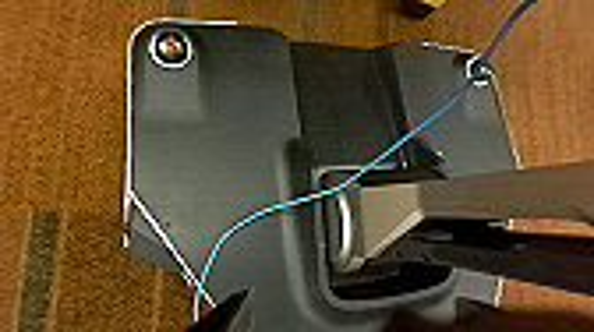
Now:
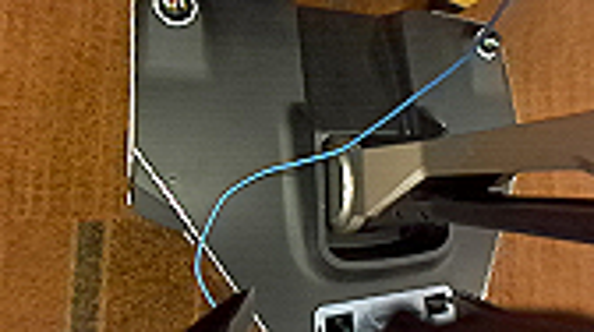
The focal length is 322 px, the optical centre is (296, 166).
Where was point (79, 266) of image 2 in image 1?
[31, 258]
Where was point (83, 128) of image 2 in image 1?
[44, 116]
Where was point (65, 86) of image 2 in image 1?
[28, 73]
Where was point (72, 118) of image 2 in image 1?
[33, 105]
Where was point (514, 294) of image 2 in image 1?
hidden
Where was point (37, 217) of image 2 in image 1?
out of view
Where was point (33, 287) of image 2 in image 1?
out of view
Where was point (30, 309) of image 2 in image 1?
out of view
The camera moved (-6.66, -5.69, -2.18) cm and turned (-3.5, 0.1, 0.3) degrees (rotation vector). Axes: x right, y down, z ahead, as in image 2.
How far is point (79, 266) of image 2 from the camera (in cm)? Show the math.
In image 1: (31, 258)
Lens distortion: small
Without the rotation = (31, 258) rotated by (3.5, -0.1, -0.3) degrees = (35, 239)
Disparity in x = 35 - 79 = -44 px
Pixels from centre = 35 - 296 = -261 px
Depth = (focal length × move right - pixels from centre × move ahead) / disparity = (322 × (-6.66) - (-261) × (-2.18)) / (-44) = (-2144.52 - 568.98) / (-44) = -2713.5 / (-44) = 61.7 cm
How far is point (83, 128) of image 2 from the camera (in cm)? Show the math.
In image 1: (44, 116)
Lens distortion: small
Without the rotation = (44, 116) rotated by (3.5, -0.1, -0.3) degrees = (40, 97)
Disparity in x = 40 - 83 = -43 px
Pixels from centre = 40 - 296 = -256 px
Depth = (focal length × move right - pixels from centre × move ahead) / disparity = (322 × (-6.66) - (-256) × (-2.18)) / (-43) = (-2144.52 - 558.08) / (-43) = -2702.6 / (-43) = 62.9 cm
